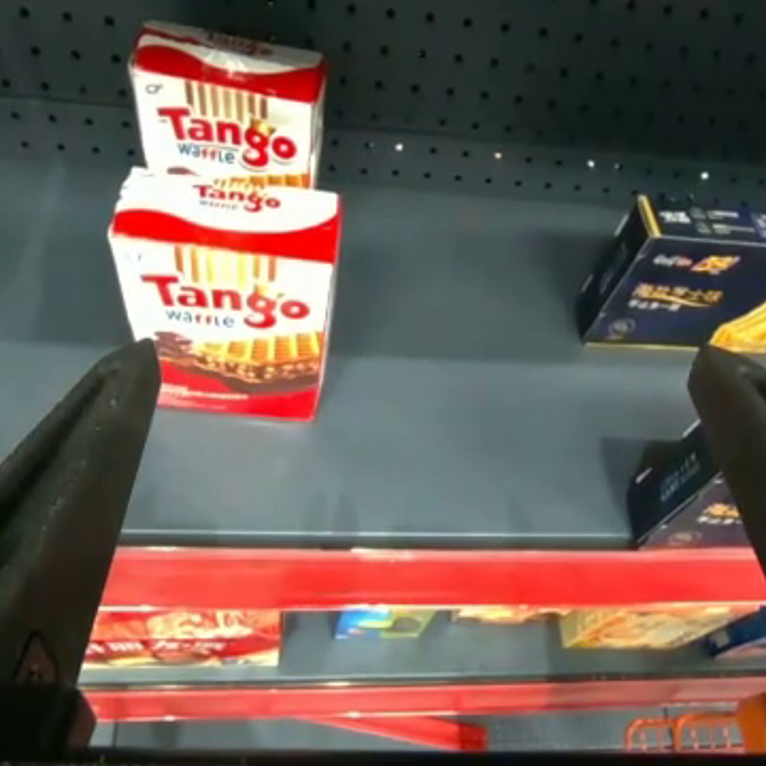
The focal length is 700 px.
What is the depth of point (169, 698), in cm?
78.5
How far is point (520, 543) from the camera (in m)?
0.410
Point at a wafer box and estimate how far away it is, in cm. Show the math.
Position in the image: (224, 252)
Opposite edges: (120, 284), (329, 308)
Size in the image = √((329 − 120)² + (308 − 284)²) = 210 px
True size ≈ 10.1 cm
Depth = focal length × true size ÷ size in the image = 700 × 10.1 ÷ 210 = 33.7 cm
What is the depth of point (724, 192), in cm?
60.0
